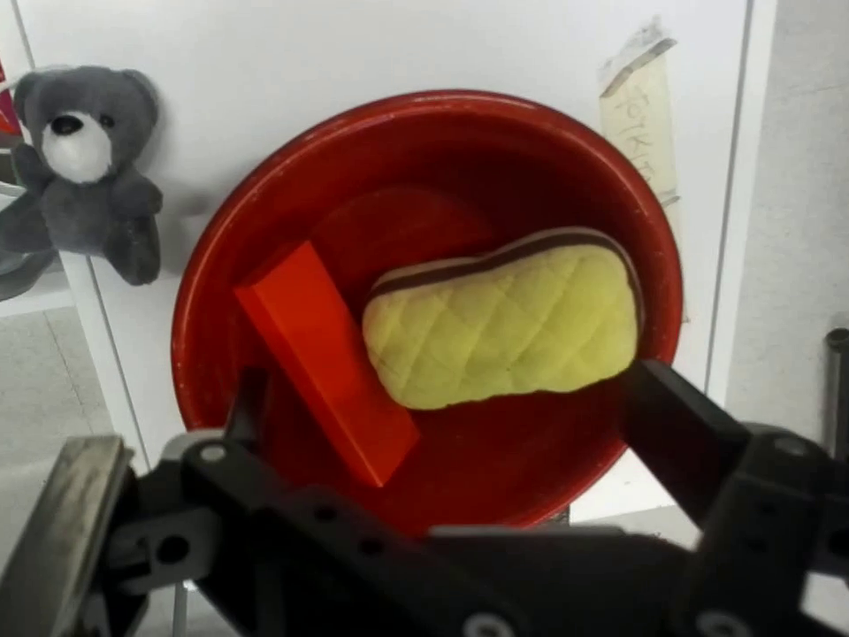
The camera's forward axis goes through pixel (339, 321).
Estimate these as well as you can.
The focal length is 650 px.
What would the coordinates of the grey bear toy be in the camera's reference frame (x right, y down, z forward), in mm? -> [-71, -60, 186]
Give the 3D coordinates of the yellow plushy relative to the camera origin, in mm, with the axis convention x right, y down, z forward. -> [53, 1, 195]
